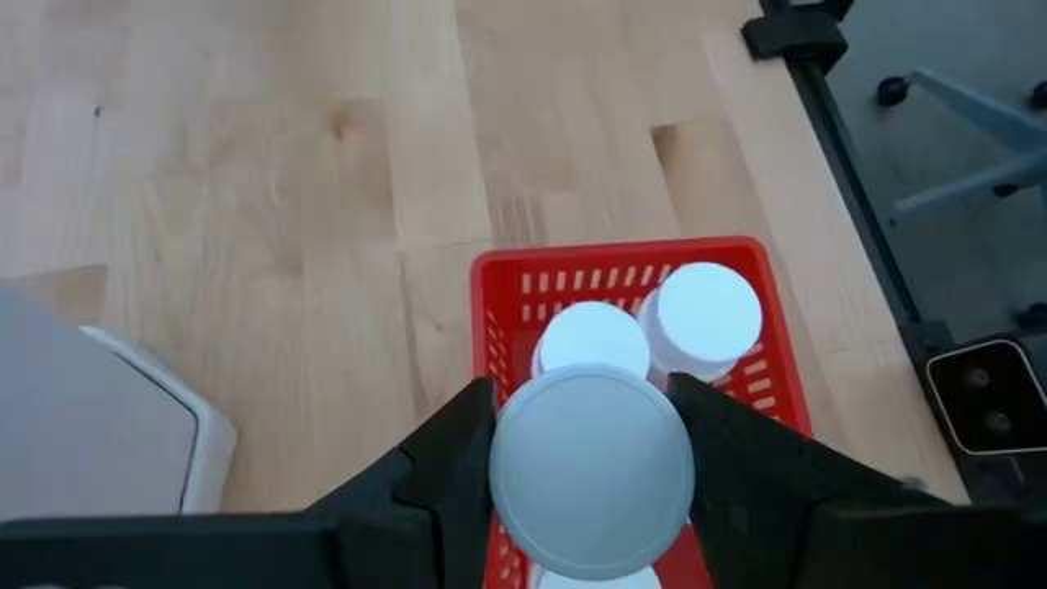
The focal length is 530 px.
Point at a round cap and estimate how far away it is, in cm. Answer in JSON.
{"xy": [594, 334], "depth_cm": 17.4}
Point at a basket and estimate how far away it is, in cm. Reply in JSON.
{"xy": [529, 280], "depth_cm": 21.0}
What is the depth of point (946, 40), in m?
1.409
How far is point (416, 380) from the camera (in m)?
0.241
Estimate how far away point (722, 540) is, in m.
0.080
